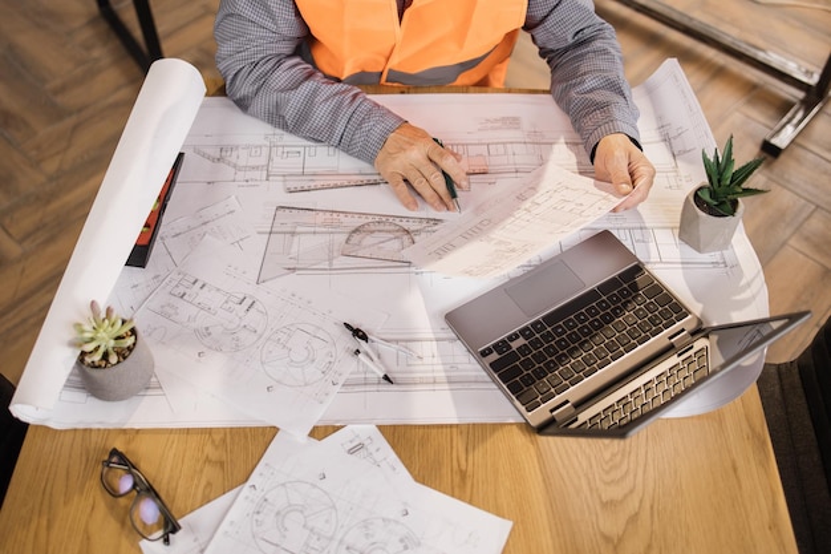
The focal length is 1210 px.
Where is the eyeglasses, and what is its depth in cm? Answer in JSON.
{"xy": [144, 501], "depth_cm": 138.8}
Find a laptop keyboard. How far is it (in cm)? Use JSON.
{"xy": [583, 338], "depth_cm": 153.6}
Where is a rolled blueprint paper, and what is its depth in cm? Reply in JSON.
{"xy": [112, 226], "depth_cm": 153.2}
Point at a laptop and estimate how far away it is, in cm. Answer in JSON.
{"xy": [602, 343], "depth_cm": 153.3}
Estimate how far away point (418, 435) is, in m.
1.46
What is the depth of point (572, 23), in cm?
184.4
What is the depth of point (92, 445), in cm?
144.7
